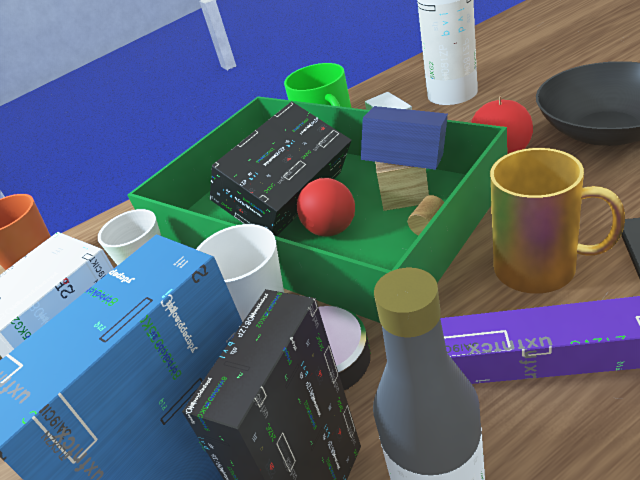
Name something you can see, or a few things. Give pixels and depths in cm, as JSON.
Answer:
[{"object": "block", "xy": [403, 137], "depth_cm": 64.7}, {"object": "box", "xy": [276, 399], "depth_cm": 33.8}]

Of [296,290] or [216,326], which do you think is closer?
[216,326]

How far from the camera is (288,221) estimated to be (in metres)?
0.710

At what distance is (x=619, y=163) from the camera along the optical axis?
0.685 meters

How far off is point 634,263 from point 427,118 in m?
0.258

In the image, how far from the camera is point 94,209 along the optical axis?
2282mm

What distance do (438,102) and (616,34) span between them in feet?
1.073

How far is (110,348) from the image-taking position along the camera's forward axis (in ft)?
1.081

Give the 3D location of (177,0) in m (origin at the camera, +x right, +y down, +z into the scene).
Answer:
(-0.988, -1.660, 4.043)

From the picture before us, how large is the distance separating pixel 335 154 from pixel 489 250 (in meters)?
0.220

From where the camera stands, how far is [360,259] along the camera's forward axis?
0.648 metres

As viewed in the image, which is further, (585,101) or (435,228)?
(585,101)

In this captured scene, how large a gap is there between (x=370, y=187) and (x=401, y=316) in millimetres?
496

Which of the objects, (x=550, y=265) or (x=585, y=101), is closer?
(x=550, y=265)

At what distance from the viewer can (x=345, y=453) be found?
445 mm

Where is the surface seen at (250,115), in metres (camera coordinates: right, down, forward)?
(-0.102, -0.184, 0.861)

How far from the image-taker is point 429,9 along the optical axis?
2.627ft

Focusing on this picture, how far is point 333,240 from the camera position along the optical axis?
684 millimetres
